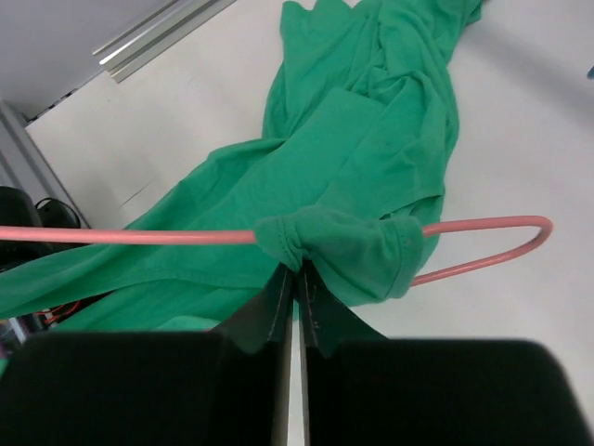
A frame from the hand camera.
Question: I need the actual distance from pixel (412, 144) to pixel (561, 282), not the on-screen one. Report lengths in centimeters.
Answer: I'd say 20.4 cm.

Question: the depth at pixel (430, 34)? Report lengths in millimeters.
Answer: Somewhere near 448 mm.

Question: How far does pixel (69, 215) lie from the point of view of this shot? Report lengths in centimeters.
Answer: 44.3 cm, roughly.

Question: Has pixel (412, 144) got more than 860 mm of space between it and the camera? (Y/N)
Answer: N.

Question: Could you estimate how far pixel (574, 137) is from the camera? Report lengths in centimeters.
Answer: About 41.3 cm.

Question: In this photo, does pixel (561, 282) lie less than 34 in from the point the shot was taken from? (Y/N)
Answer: Y.

